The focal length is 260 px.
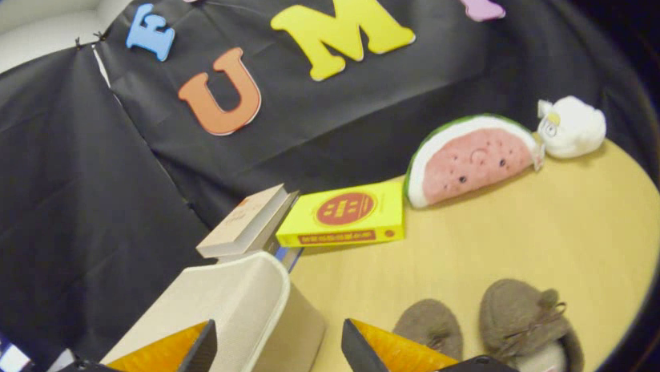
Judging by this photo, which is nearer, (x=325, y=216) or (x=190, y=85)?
(x=325, y=216)

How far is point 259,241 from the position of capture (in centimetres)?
52.7

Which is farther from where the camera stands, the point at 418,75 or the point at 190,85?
the point at 190,85

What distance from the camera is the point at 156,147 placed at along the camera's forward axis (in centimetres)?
97.6

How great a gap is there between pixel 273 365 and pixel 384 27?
90.8 cm

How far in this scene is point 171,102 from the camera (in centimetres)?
90.1

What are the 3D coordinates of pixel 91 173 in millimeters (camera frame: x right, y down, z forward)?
(-1000, -95, 749)

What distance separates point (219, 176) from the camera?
3.178 feet

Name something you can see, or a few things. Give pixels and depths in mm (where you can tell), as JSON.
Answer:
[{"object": "storage box", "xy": [246, 340], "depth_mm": 183}, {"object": "bench", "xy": [526, 236]}, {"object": "watermelon toy", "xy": [471, 159], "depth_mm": 445}, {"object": "small white soft toy", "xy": [570, 126]}, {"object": "yellow book", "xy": [348, 216], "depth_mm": 516}]

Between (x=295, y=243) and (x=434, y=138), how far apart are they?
0.385 meters

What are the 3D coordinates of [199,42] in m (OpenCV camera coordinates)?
(-0.473, -0.675, 0.767)

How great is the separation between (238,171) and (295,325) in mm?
811

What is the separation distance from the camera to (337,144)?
833 mm

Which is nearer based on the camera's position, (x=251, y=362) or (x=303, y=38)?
(x=251, y=362)

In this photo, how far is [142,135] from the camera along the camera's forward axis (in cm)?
97.4

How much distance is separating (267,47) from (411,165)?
2.127 feet

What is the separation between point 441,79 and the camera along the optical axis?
0.667m

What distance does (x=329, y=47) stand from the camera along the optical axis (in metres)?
0.704
